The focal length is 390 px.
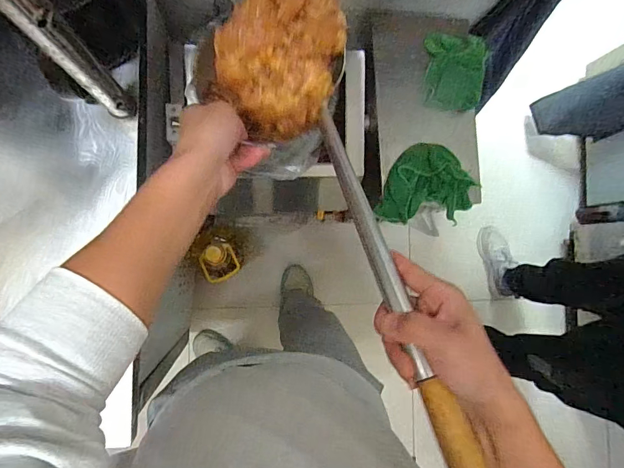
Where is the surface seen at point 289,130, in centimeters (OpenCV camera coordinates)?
(-2.7, -12.1, 45.2)

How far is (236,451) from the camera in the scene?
0.294m

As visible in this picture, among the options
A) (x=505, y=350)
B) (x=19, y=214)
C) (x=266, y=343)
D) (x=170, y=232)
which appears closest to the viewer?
(x=170, y=232)

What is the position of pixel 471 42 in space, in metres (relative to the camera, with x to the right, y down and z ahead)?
(0.331, -0.397, 0.805)

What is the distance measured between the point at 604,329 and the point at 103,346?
1.011m

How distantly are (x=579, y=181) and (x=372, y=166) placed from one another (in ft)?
4.038

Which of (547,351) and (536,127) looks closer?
(547,351)

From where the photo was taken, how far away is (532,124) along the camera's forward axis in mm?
1576

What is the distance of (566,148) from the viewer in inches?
61.19

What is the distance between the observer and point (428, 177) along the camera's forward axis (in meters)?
0.783

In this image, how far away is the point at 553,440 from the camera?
5.024 ft

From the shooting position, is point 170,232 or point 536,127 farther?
point 536,127

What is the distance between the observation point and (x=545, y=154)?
1.600 metres

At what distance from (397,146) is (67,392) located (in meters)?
0.712

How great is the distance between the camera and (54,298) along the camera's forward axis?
26.1cm

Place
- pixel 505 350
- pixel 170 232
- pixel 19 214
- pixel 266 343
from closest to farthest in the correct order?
pixel 170 232 → pixel 19 214 → pixel 505 350 → pixel 266 343

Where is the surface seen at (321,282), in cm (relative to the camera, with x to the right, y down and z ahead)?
(3.5, 17.3, 137.8)

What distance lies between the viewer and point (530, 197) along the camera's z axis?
5.472ft

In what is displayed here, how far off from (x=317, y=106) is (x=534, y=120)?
57.65 inches

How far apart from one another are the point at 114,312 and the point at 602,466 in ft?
7.392

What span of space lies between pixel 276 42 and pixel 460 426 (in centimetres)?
38.4

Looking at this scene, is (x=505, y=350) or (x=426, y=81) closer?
(x=426, y=81)

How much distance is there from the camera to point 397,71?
816 millimetres
